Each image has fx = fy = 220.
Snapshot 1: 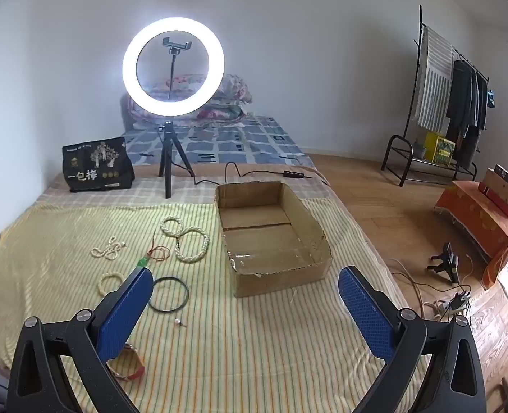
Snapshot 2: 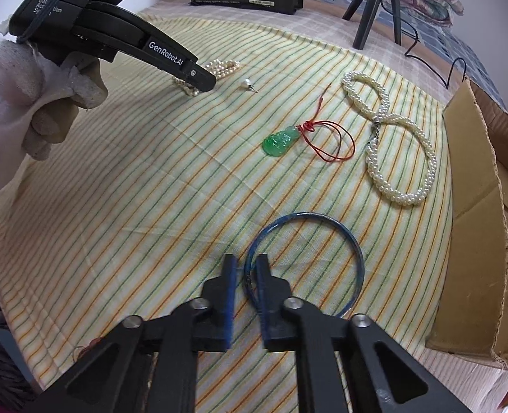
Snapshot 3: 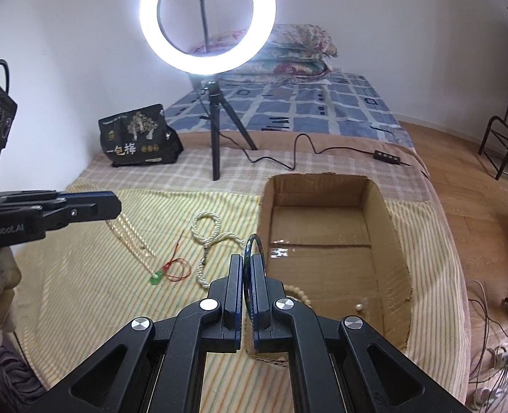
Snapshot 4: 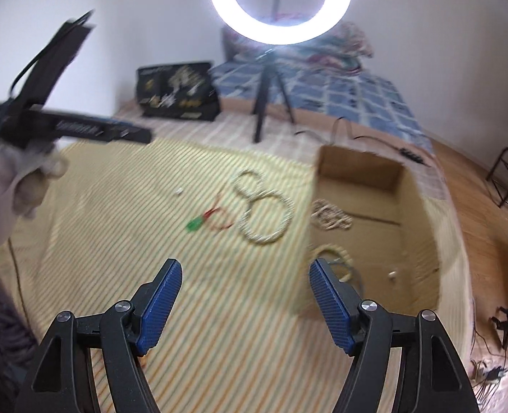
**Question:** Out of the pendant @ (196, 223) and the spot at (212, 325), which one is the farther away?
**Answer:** The pendant @ (196, 223)

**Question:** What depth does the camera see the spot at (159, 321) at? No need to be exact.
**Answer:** 79 millimeters

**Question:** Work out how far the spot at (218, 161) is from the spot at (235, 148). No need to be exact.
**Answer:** 50 millimeters

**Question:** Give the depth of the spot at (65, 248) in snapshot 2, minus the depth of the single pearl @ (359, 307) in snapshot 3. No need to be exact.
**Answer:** -105 millimeters

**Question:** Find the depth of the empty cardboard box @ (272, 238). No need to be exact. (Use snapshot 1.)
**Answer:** 448 millimeters

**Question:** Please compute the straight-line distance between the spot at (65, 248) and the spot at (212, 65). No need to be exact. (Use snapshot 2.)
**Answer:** 219 millimeters

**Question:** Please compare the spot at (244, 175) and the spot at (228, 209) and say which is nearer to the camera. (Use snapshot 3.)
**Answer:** The spot at (228, 209)

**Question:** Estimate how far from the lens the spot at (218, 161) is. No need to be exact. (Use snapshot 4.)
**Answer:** 397 millimeters

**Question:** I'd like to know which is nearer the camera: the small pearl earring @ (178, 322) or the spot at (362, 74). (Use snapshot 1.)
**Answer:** The small pearl earring @ (178, 322)

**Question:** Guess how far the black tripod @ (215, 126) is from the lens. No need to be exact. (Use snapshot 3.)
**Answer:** 421 millimeters

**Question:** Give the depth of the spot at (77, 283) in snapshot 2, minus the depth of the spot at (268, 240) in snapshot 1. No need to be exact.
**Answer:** -328 millimeters

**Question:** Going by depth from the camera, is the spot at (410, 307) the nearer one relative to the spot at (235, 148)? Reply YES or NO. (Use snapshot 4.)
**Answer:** YES

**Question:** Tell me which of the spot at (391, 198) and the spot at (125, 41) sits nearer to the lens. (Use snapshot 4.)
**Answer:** The spot at (391, 198)

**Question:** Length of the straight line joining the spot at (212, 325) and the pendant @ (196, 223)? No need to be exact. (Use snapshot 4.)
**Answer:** 143 millimeters

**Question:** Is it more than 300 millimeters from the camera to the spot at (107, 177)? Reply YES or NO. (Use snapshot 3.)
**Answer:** YES

